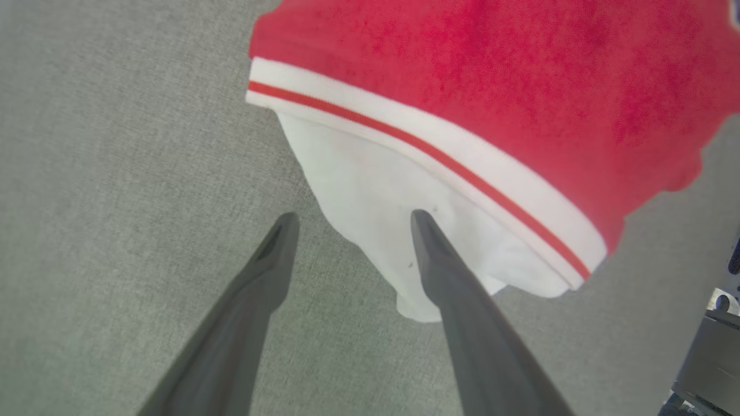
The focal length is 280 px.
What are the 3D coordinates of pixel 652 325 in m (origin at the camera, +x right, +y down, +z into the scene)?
(0.167, 0.075, 0.156)

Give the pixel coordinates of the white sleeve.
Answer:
[375, 190]

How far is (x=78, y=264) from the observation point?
0.15 meters

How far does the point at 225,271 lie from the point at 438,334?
11.3 centimetres

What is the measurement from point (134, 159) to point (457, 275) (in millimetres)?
169

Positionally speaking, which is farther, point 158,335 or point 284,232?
point 158,335

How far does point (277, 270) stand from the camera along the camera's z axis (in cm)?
8.0

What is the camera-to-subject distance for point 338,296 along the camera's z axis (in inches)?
5.54

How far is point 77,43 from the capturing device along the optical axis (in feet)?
0.50

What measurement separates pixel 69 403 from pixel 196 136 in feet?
0.55

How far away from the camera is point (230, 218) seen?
142 millimetres

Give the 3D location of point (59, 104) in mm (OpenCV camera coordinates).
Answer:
(-178, -54, 152)

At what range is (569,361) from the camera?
15.0cm

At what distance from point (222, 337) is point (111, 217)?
0.449 ft

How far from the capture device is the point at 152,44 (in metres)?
0.15

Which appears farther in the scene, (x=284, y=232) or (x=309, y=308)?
(x=309, y=308)

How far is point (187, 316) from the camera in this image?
142 millimetres
